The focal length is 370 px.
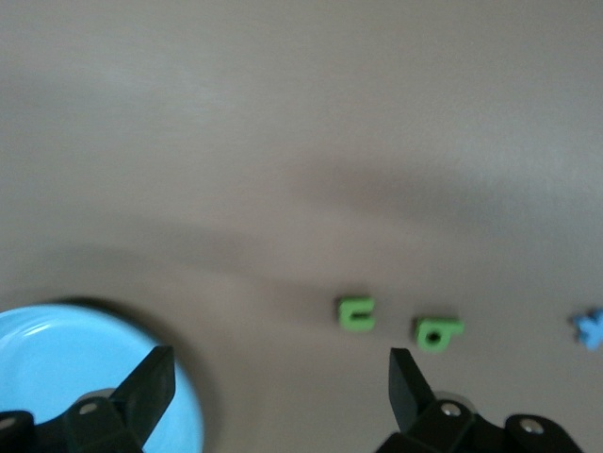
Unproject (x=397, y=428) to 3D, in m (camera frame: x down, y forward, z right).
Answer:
(0.161, 0.294, 0.075)

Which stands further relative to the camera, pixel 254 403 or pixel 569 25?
pixel 254 403

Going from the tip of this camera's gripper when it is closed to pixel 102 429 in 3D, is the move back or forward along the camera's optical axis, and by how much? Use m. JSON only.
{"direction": "back", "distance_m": 0.072}

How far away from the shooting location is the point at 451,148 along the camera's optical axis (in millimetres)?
242

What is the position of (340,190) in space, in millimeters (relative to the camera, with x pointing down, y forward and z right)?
(-28, 250, 25)

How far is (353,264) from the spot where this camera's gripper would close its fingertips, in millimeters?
115

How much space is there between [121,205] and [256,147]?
0.105 metres

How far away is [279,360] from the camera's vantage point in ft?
0.926

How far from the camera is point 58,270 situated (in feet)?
0.885

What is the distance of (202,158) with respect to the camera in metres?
0.247

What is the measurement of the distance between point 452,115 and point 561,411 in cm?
24.7

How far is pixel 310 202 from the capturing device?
253 millimetres

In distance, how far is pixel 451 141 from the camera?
0.241m

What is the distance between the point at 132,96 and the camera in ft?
0.784

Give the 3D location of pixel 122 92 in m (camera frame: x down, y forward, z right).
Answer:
(-0.090, 0.239, -0.120)

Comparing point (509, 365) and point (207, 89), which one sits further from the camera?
point (509, 365)

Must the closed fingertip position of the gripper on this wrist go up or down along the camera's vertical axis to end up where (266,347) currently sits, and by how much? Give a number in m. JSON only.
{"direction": "down", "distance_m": 0.028}

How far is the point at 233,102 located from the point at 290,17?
0.063 metres

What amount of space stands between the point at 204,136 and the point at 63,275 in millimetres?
151

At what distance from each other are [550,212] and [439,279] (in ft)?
0.289

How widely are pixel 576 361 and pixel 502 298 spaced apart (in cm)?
8.1

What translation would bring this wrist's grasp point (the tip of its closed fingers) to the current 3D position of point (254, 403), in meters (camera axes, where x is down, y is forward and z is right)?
(0.076, 0.127, -0.030)

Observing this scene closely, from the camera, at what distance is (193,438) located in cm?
27.3

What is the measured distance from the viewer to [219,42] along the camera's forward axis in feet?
0.754
